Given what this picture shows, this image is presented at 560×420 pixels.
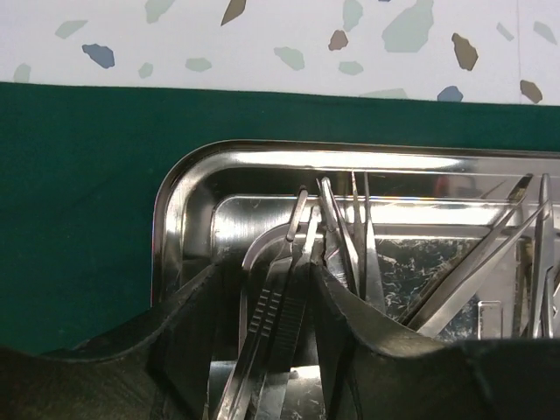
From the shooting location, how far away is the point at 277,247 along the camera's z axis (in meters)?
0.151

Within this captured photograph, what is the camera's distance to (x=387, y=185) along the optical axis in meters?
0.157

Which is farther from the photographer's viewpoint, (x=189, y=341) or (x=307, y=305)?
(x=307, y=305)

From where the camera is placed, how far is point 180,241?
0.488 feet

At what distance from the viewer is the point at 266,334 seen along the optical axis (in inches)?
5.56

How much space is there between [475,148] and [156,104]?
0.497 feet

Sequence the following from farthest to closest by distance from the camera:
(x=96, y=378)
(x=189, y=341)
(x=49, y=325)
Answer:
(x=49, y=325)
(x=189, y=341)
(x=96, y=378)

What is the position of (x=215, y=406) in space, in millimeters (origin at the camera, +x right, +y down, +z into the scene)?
(-30, 84, 146)

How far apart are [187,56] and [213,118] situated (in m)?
0.032

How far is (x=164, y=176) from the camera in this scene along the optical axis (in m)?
0.152

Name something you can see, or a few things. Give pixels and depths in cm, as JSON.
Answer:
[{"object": "slim ridged instrument", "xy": [269, 317], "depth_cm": 14.3}, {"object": "matte green cloth", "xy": [79, 201], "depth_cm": 14.9}]

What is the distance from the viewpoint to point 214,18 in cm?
15.9

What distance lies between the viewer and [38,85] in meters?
0.150

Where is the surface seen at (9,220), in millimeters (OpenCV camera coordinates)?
(-120, 3, 147)

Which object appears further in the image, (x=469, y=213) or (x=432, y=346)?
(x=469, y=213)

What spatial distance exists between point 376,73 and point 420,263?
93 mm

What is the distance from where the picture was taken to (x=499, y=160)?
0.159 m

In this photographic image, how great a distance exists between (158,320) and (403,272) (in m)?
0.113
